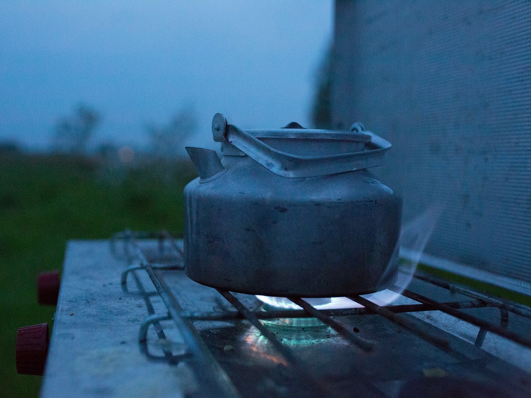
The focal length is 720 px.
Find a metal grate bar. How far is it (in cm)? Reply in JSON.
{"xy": [326, 312], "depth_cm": 56.9}
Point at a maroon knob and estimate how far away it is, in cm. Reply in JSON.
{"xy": [31, 349], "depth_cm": 59.2}
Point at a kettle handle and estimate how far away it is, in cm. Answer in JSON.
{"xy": [294, 160], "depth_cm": 57.0}
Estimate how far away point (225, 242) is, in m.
0.59
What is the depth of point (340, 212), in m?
0.57
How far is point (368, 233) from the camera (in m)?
0.58
